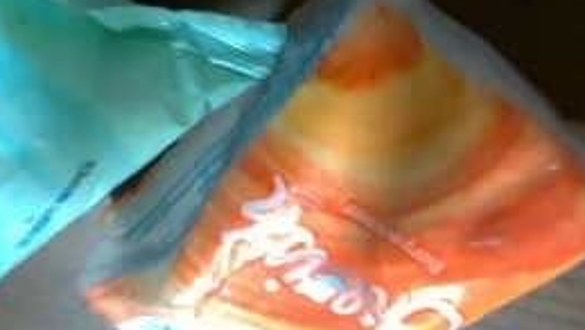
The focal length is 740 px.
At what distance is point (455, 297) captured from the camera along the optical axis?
0.380 feet

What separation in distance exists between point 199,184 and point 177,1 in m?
0.035

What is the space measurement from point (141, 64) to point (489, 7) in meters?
0.057

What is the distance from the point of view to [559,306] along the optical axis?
0.153m

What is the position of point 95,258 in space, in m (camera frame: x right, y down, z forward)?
(-0.038, 0.018, 0.139)

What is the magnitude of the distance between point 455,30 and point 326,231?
0.108 feet

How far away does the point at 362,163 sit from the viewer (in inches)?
4.14

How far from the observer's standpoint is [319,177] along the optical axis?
106 mm

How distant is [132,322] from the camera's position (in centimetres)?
12.3

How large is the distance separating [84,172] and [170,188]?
2.1cm

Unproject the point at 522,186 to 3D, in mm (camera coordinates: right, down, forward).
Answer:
(30, 3, 109)

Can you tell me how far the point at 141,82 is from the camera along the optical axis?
107mm

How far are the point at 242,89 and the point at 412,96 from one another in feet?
0.084

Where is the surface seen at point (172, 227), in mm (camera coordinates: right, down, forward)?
(-19, 10, 118)

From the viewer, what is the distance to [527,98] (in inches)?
4.44

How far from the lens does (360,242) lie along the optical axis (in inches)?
4.35

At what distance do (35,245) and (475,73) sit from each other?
7.0 cm

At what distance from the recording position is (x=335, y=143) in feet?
0.343
